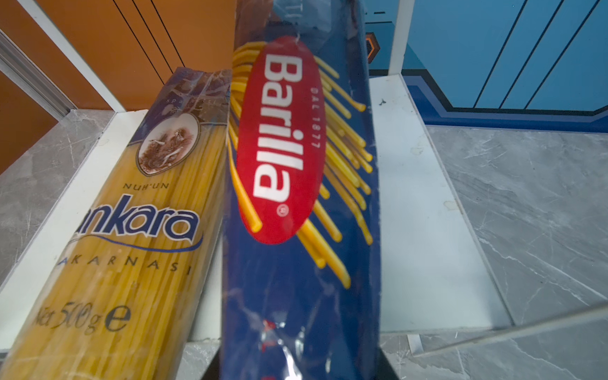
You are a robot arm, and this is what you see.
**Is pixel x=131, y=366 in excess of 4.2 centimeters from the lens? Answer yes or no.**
yes

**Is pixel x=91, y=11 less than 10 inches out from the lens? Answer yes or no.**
no

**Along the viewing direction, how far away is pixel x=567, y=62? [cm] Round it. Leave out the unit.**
32

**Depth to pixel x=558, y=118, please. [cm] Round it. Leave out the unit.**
38

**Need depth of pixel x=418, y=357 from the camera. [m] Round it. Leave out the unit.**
0.24

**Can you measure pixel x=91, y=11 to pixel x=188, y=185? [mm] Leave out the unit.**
502

